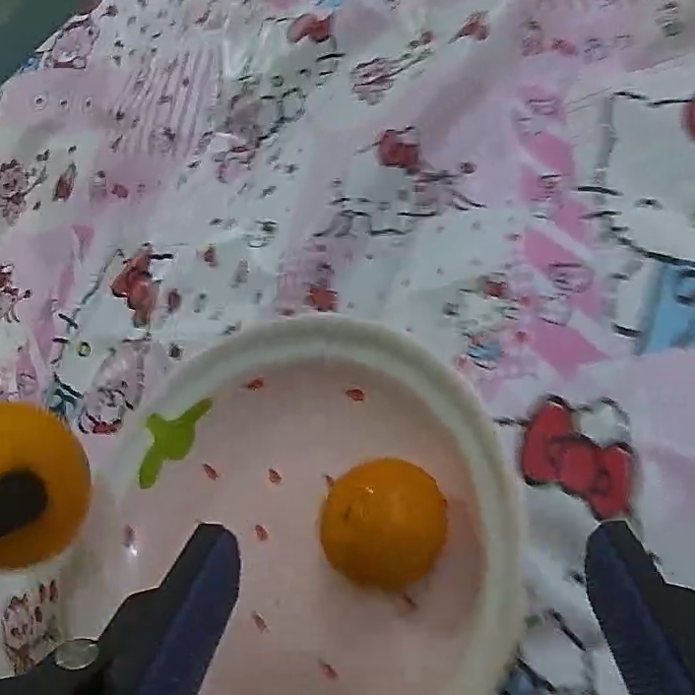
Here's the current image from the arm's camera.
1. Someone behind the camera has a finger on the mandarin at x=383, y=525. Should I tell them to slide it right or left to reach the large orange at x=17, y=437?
Left.
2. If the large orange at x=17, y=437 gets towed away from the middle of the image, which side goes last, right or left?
Right.
